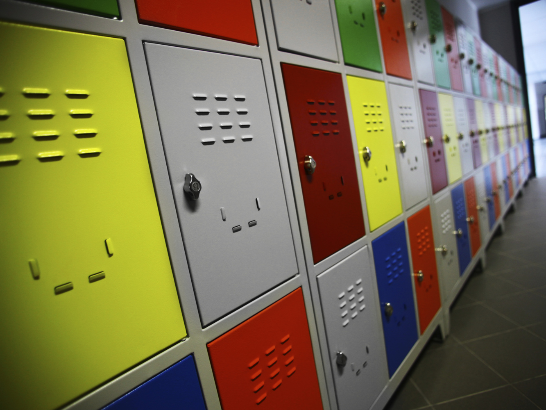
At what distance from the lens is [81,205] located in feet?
2.13

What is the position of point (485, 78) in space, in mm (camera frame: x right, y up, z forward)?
(2548, 1506, 3814)

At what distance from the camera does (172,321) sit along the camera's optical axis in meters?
0.78

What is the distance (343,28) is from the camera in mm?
1428

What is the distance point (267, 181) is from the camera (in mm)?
1013

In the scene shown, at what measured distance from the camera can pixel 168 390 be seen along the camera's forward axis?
759 mm

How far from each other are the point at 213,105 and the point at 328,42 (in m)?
0.71

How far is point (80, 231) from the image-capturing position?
65cm

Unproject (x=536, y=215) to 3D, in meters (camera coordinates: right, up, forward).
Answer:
(3.64, -0.14, 4.37)

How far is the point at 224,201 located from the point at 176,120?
24cm

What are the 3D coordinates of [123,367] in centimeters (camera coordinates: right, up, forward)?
(-31, -34, 69)

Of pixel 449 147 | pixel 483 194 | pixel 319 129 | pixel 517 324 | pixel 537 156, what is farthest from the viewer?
pixel 537 156

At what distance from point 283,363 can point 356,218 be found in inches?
25.8

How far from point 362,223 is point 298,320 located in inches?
21.6

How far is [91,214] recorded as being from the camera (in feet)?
2.17

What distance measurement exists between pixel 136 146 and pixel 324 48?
0.91 meters

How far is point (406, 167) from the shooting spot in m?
1.82

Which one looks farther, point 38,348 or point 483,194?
point 483,194

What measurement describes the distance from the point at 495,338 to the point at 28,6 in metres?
2.57

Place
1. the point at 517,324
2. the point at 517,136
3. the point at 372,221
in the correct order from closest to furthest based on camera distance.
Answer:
the point at 372,221 → the point at 517,324 → the point at 517,136

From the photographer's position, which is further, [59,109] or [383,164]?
[383,164]

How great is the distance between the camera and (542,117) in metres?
19.0

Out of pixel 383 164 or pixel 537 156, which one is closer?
pixel 383 164
